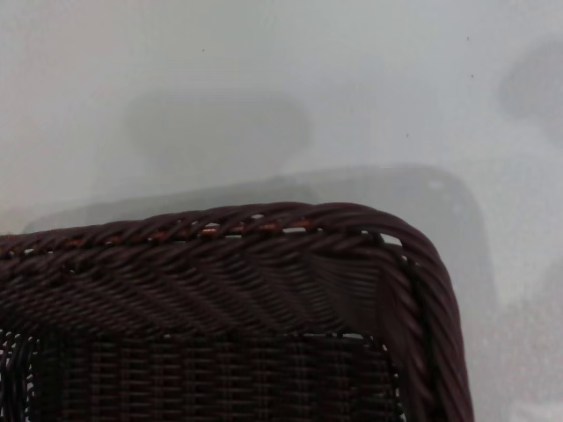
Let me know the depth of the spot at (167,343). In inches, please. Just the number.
11.8

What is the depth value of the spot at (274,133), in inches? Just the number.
12.6

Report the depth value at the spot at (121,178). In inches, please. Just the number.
13.5

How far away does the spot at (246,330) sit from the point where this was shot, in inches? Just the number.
11.4

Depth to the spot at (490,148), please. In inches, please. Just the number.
11.3

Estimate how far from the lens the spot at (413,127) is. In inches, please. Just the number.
11.7

